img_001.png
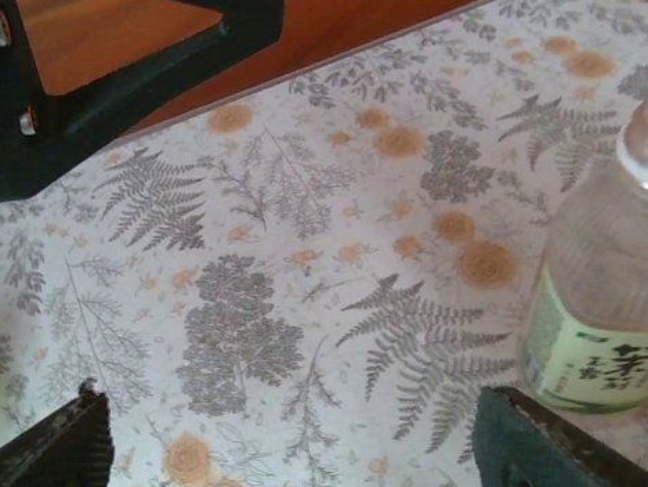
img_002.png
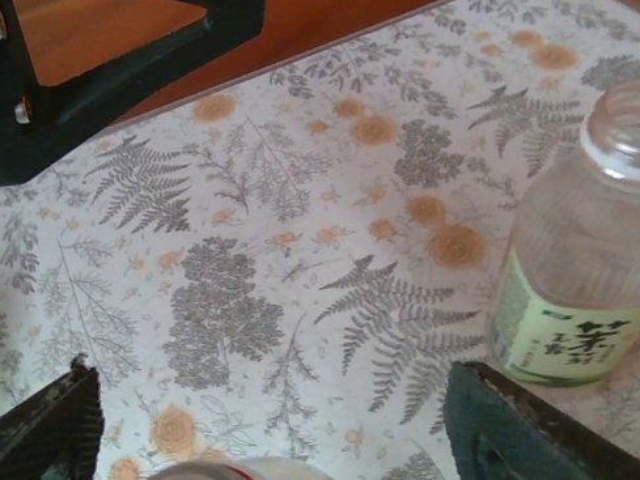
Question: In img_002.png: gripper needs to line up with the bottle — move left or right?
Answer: right

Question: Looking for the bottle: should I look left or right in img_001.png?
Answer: right

